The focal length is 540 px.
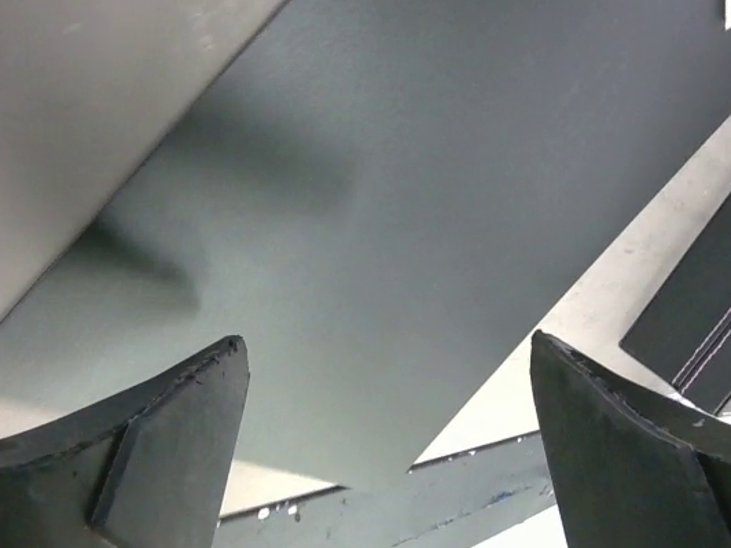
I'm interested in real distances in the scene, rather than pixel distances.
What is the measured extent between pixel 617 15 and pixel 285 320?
0.165m

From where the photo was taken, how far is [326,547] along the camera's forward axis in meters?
0.281

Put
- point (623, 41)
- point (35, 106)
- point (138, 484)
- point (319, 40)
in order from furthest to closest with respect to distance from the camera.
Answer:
point (623, 41) → point (319, 40) → point (35, 106) → point (138, 484)

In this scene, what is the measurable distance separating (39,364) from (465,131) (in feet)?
0.475

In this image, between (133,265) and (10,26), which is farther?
(133,265)

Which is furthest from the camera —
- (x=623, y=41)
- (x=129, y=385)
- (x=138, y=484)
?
(x=623, y=41)

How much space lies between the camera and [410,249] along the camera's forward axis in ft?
0.649

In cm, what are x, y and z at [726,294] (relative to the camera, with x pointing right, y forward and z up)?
(24.1, 34.7, -1.4)

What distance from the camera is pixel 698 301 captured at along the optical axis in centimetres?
35.6

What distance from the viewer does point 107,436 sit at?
0.081m

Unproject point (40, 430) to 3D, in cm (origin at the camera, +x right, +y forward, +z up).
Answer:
(-5.1, 8.5, -2.5)

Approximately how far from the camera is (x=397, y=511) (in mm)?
309

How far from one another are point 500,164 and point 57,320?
6.05 inches

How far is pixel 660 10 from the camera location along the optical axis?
0.207 meters

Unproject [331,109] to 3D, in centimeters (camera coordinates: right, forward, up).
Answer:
(-0.9, 14.9, 4.5)

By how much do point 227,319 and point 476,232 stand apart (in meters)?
0.104

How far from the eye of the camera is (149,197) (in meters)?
0.133

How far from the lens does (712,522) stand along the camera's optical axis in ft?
0.203

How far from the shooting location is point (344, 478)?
261mm

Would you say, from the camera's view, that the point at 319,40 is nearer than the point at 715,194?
Yes

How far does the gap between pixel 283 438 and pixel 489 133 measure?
14.2cm

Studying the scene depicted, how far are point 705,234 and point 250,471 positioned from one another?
0.334 m

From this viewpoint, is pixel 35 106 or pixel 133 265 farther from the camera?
pixel 133 265
